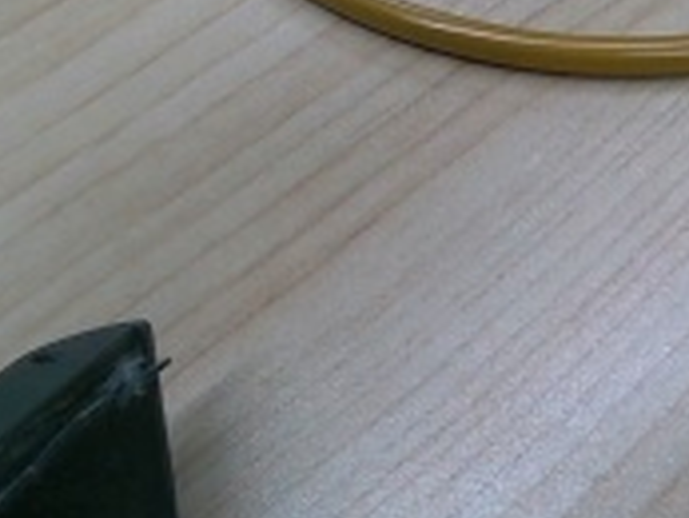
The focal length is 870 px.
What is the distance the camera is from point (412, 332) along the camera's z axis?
106 millimetres

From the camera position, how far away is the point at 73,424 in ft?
0.241

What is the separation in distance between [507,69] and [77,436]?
0.078 metres

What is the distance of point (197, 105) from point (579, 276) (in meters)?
0.060

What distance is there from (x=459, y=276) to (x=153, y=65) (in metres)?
0.057

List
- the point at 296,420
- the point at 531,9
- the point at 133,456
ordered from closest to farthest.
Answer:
1. the point at 133,456
2. the point at 296,420
3. the point at 531,9

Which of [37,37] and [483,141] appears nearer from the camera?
[483,141]

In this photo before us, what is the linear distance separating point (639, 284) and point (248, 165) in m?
0.055

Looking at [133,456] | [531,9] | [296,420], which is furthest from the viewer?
[531,9]

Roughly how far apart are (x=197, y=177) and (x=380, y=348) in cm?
3.6

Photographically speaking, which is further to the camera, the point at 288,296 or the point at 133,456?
the point at 288,296

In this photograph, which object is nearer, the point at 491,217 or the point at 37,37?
the point at 491,217

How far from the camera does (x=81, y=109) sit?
0.132 m

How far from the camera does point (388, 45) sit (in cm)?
12.9

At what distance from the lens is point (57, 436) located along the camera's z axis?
0.234ft

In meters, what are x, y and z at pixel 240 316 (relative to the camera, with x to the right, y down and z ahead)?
(-0.012, 0.007, 0.111)

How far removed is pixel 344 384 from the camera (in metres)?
0.104

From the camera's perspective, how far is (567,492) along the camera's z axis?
93 mm

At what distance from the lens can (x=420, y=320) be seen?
0.350 feet

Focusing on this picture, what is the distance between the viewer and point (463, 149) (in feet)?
0.386

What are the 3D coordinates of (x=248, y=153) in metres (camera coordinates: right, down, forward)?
(-0.012, -0.014, 0.123)

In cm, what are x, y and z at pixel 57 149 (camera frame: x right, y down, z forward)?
(-3.9, -1.5, 12.9)

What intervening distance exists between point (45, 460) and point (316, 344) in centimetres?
4.3
